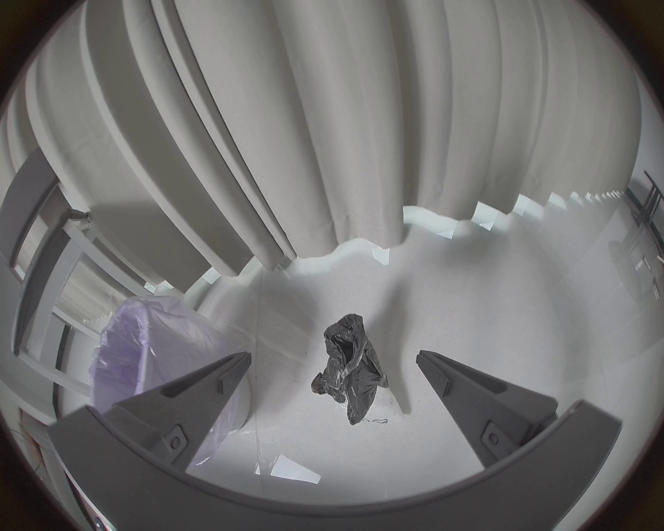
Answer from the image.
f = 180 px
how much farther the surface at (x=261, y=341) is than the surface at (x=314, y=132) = 12.1 centimetres
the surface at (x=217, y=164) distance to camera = 24.5 centimetres
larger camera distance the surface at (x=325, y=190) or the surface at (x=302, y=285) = The surface at (x=302, y=285)
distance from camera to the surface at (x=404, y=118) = 26.7 centimetres
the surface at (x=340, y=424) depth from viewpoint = 24.6 centimetres
